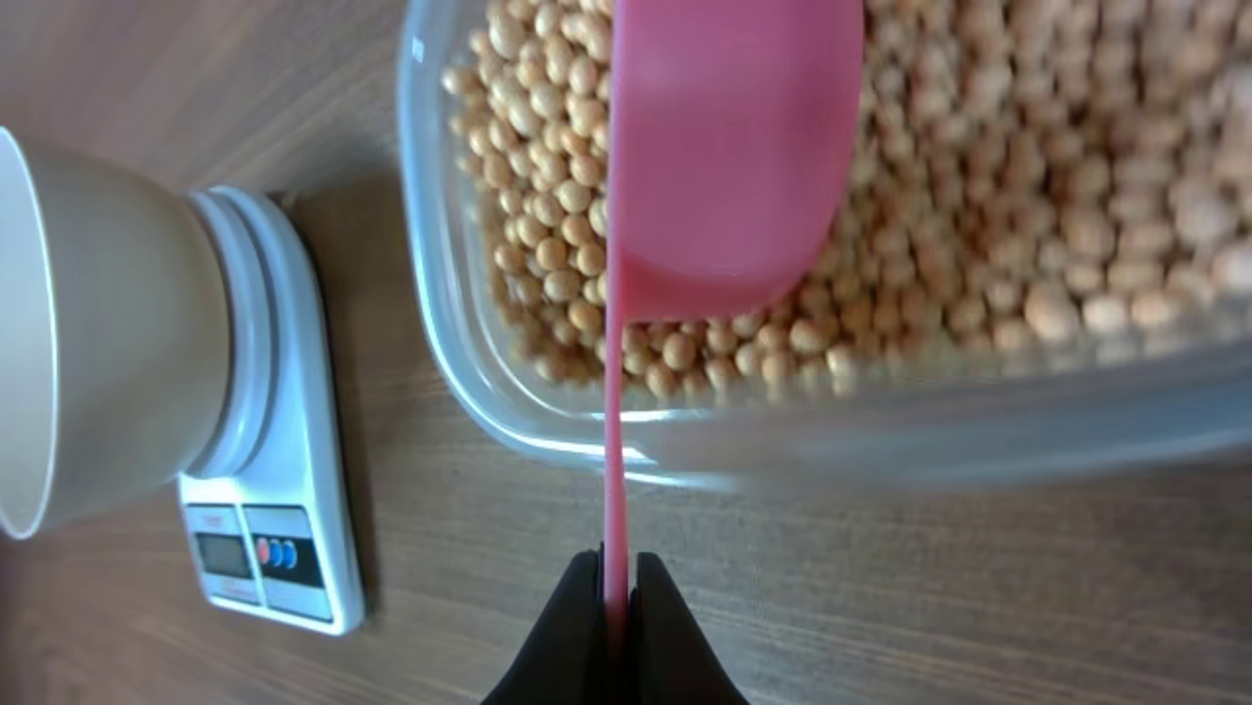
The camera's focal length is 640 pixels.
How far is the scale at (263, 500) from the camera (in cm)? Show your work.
Actual span ≈ 21.2 cm
Edge pixels: (219, 188), (282, 622)
Apparent span = sqrt((282 - 219)^2 + (622 - 188)^2) = 439 px
Depth = focal length * actual span / apparent span = 640 * 21.2 / 439 = 30.9 cm
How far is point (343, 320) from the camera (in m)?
0.29
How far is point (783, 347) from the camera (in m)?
0.12
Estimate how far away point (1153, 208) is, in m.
0.09
